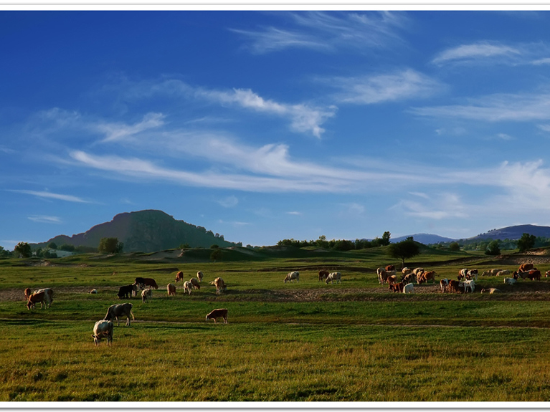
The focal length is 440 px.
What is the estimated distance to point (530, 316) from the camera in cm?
2623

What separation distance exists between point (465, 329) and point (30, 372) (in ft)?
65.9

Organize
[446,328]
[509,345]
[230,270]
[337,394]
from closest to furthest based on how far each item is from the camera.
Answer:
[337,394]
[509,345]
[446,328]
[230,270]

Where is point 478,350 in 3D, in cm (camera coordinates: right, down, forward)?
(831, 591, 1765)

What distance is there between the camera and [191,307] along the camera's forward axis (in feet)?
109

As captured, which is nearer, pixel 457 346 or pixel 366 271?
pixel 457 346

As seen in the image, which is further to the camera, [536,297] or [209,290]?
[209,290]

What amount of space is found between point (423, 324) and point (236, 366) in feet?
48.8

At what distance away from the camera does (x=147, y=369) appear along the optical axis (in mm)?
14937

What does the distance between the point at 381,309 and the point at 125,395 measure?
855 inches

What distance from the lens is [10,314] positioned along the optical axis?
3279 cm

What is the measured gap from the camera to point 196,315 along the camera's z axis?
3076 cm

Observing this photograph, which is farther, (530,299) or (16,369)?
(530,299)

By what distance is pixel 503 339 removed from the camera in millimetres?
20160

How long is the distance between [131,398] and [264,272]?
200 feet

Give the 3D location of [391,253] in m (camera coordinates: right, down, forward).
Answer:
(21.41, 8.67, 79.45)

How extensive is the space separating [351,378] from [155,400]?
579cm

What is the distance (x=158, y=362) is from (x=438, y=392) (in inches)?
383

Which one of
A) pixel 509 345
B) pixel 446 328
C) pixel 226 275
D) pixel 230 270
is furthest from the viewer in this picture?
pixel 230 270

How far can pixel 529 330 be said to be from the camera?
2207 centimetres

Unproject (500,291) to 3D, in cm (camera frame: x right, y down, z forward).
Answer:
(1845, 699, 3540)

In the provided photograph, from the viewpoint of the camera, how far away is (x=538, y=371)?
45.3 feet

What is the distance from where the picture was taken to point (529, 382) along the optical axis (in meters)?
12.7
